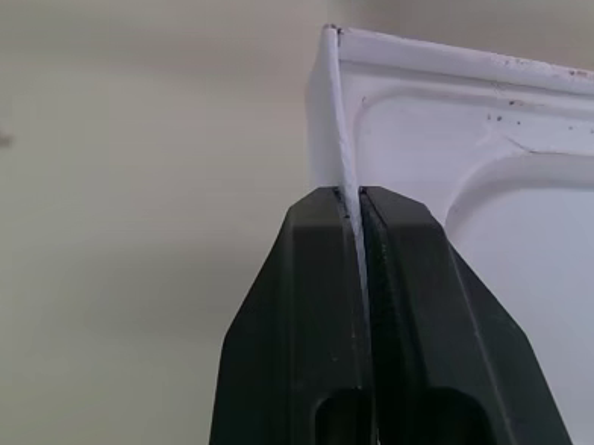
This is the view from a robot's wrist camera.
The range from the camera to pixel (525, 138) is 12.2 cm.
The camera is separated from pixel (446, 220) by 11.1 cm.
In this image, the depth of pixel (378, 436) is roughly 6.9 cm.
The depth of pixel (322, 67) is 10.6 cm.
